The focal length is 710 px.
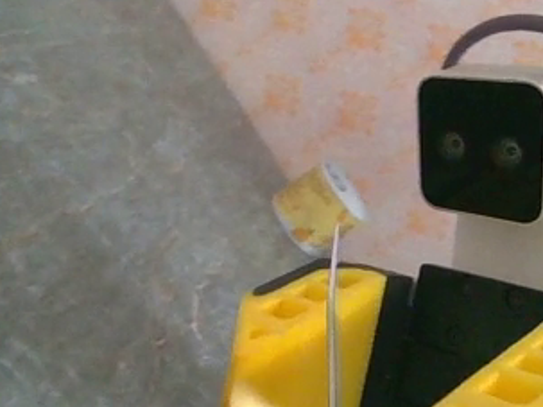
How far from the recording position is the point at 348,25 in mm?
797

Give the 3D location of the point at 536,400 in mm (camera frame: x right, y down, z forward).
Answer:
(52, 39, 135)

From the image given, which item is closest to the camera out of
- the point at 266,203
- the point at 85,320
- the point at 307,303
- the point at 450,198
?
the point at 307,303

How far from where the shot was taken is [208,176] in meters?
0.602

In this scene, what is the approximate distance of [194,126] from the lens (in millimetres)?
647

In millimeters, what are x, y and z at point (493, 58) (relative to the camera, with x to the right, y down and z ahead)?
(237, -155, 734)

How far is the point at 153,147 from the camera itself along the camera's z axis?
1.814ft

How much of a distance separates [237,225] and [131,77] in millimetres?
150

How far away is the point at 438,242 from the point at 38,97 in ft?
1.516

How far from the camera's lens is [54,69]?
50.1 centimetres

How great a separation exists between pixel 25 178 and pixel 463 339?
0.925 ft

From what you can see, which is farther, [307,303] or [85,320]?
[85,320]

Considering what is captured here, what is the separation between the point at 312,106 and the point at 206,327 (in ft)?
1.356

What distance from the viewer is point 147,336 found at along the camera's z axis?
0.404m

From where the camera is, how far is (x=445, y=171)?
8.18 inches

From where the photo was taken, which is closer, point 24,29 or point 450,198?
point 450,198

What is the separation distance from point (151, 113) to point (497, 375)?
0.477 metres

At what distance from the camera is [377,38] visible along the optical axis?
785mm

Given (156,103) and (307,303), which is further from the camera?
(156,103)

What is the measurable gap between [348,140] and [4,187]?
0.481 metres

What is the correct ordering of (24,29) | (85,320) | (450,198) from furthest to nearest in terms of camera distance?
1. (24,29)
2. (85,320)
3. (450,198)

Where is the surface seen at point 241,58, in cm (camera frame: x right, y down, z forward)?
(-3.5, -17.3, 84.9)

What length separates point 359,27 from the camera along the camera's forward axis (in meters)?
0.792
